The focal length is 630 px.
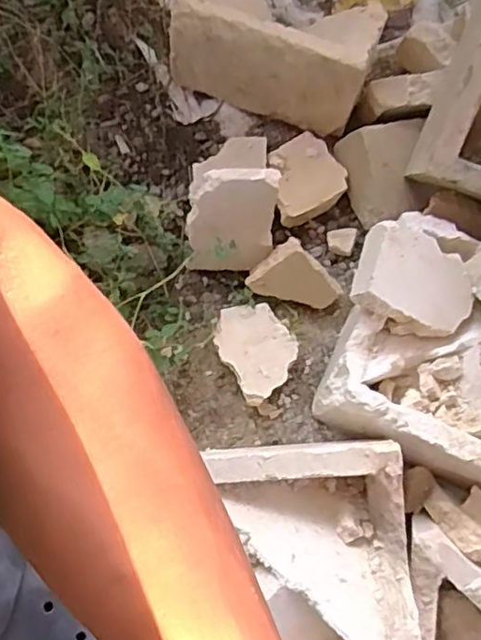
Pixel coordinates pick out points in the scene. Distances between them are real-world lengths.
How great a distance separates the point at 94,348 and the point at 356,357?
360mm

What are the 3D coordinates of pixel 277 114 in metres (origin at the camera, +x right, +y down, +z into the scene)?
(0.039, -0.220, 0.687)

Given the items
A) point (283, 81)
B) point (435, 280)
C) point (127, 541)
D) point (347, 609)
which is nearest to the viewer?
point (127, 541)

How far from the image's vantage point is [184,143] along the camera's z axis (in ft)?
2.250

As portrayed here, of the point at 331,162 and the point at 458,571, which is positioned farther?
the point at 331,162

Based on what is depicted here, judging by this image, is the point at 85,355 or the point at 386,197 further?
the point at 386,197

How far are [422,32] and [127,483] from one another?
0.611 meters

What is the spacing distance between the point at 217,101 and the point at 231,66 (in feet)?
0.170

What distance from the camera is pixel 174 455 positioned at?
203 millimetres

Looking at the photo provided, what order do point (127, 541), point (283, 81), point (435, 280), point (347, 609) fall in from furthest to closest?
1. point (283, 81)
2. point (435, 280)
3. point (347, 609)
4. point (127, 541)

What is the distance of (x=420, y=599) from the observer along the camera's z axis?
1.709ft

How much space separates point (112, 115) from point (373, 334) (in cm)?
37.1

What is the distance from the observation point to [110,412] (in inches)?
7.75

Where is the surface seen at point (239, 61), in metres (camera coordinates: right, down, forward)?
(-0.001, -0.259, 0.643)

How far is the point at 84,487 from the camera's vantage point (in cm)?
19.0

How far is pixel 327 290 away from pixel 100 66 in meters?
0.345

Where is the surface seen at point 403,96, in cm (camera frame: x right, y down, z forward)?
(16.2, -22.2, 64.1)

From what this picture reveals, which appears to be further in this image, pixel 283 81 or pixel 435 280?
pixel 283 81

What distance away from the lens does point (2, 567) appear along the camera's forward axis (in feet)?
1.310

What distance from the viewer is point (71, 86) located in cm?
68.4

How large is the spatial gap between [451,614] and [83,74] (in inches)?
25.78

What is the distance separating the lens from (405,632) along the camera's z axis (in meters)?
0.463

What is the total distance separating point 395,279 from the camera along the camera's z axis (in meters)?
0.522
